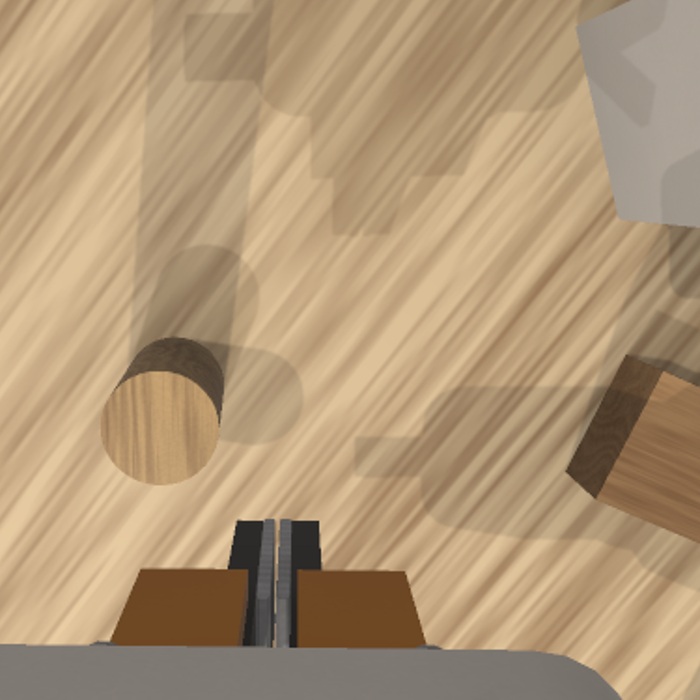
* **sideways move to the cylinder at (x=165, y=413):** left by 1.1in
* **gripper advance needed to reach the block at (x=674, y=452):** 3.5in
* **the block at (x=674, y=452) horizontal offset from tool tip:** right by 4.2in
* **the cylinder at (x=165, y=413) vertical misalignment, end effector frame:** up by 0.5in
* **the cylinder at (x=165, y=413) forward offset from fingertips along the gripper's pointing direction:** 2.3in
